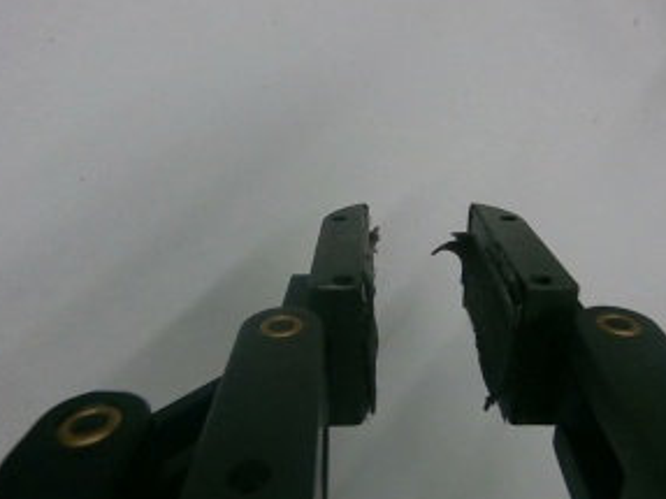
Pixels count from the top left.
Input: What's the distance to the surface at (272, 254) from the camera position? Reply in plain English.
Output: 13.7 centimetres.
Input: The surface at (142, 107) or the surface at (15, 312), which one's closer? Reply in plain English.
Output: The surface at (15, 312) sits closer.
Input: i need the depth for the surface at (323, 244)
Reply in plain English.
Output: The camera is 9.4 centimetres from the surface at (323, 244).
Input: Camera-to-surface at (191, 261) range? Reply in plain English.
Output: Looks like 13.4 centimetres.
